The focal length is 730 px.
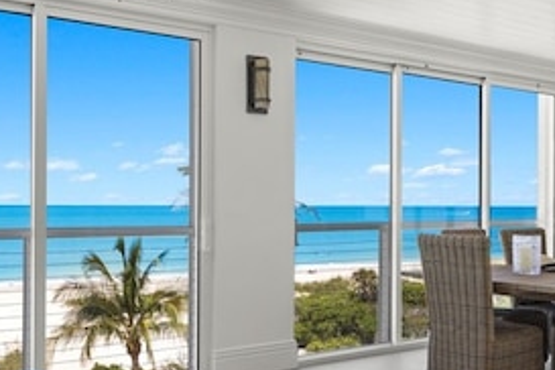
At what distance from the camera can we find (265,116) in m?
5.28

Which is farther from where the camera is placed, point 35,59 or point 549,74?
point 549,74

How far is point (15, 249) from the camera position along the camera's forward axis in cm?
426

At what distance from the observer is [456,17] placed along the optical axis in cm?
556

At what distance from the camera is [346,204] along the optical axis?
21.4ft

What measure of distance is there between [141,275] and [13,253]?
928mm

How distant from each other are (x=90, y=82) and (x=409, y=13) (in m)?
2.45

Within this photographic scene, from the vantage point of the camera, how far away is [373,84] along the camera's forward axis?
21.3ft

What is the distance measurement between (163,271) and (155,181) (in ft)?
2.16

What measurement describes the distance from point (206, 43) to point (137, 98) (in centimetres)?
89

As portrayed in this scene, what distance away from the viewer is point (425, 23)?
5.75 metres

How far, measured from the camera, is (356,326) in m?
6.23

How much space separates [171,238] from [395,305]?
2.23 metres

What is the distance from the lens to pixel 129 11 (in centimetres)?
466

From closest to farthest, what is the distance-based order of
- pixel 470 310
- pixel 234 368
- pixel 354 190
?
1. pixel 470 310
2. pixel 234 368
3. pixel 354 190

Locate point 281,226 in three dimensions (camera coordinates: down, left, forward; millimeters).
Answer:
(312, -22, 5380)

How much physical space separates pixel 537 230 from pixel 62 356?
12.5ft

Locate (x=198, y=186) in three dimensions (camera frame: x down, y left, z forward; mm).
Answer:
(10, 562, 5053)

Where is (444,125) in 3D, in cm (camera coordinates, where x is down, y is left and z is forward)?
(-57, -160, 718)

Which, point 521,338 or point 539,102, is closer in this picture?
point 521,338

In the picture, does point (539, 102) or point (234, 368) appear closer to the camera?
point (234, 368)

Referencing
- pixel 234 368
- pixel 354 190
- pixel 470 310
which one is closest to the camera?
pixel 470 310

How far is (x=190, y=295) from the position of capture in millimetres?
5044
